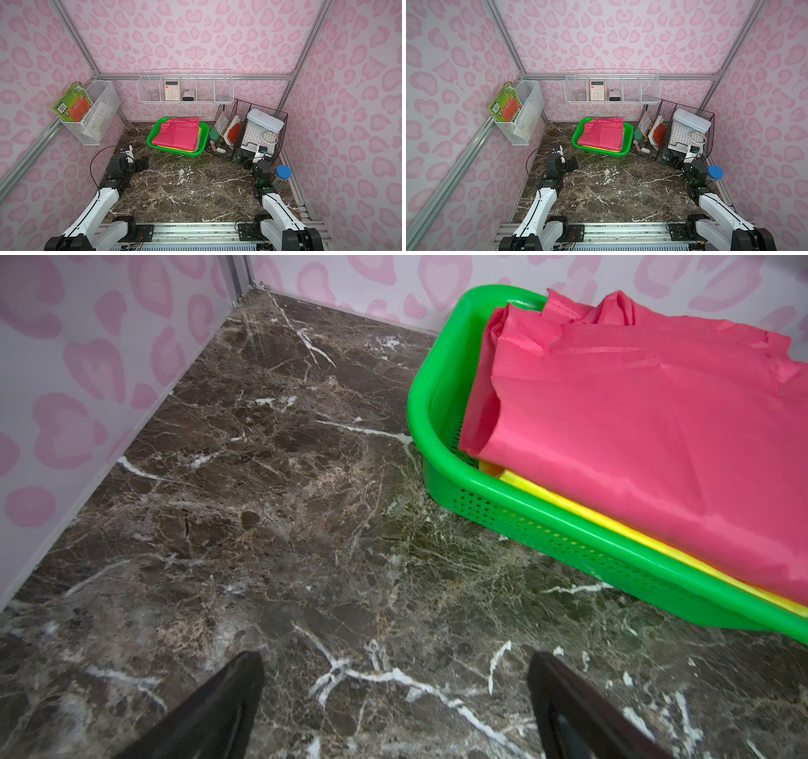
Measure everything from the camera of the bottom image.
Q: What's the approach-axis offset to the yellow folded sheet @ (608, 523) from the fingertips?
A: ~3.9 inches.
Q: Is the yellow folded sheet @ (608, 523) rightward of where the gripper currently is?
A: Yes.
